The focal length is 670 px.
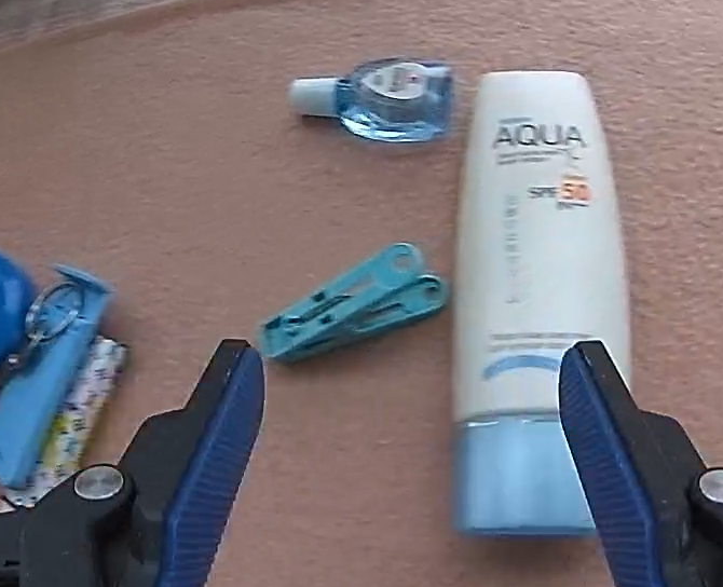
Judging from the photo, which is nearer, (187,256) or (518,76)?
(518,76)

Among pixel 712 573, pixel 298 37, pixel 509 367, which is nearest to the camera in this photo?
pixel 712 573

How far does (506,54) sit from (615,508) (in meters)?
0.188

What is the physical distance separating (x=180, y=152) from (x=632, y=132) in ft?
0.539

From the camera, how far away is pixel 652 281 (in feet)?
0.621

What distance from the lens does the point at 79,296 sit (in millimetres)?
215

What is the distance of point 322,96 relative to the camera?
8.81 inches

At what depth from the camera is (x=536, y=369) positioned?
6.28 inches

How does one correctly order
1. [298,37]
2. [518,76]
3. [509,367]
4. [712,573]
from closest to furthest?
[712,573]
[509,367]
[518,76]
[298,37]

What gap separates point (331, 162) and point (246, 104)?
0.150ft

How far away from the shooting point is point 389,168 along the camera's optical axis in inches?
8.71

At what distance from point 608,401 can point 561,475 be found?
0.204 ft

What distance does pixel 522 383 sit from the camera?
0.523 ft

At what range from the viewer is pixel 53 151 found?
0.257m

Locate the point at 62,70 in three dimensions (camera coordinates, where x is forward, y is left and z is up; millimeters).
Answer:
(274, 140, 97)

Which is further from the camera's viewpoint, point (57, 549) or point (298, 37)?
point (298, 37)

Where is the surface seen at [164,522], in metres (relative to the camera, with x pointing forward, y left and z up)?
(0.076, 0.024, -0.029)

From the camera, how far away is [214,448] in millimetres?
92

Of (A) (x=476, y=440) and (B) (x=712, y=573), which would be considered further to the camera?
(A) (x=476, y=440)

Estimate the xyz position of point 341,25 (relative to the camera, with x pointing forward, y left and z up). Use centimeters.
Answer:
(24.8, 0.9, 10.5)

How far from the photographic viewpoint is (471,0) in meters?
0.241

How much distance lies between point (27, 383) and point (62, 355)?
2.0 centimetres

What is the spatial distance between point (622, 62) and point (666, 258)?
3.07 inches
